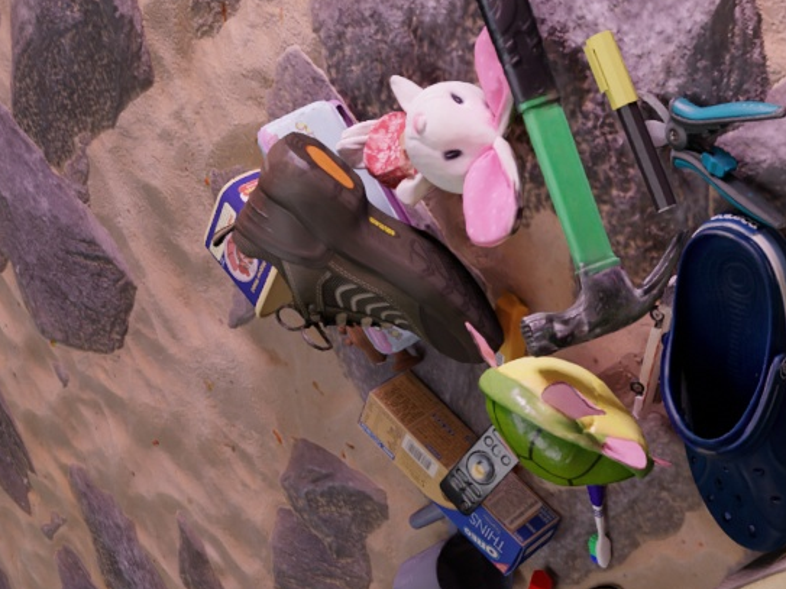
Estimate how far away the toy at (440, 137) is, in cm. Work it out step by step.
Opposite edges: (484, 29), (484, 247)
True span ≈ 16.2 cm
Apparent span = 247 - 29 = 218 px
Focal length ≈ 1330 px
Distance = focal length × true span / apparent span = 1330 × 16.2 / 218 = 98.8 cm
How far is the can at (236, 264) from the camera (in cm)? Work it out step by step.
Opposite edges: (227, 181), (260, 318)
True span ≈ 13.3 cm
Apparent span = √((260 - 227)² + (318 - 181)²) = 141 px
Distance = focal length × true span / apparent span = 1330 × 13.3 / 141 = 125.5 cm
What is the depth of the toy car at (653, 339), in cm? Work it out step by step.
Opposite edges: (674, 276), (633, 417)
True span ≈ 10.8 cm
Apparent span = √((674 - 633)² + (417 - 276)²) = 147 px
Distance = focal length × true span / apparent span = 1330 × 10.8 / 147 = 97.7 cm
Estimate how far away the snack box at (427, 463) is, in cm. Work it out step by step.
Opposite edges: (370, 393), (524, 562)
True span ≈ 20.9 cm
Apparent span = √((524 - 370)² + (562 - 393)²) = 229 px
Distance = focal length × true span / apparent span = 1330 × 20.9 / 229 = 121.4 cm
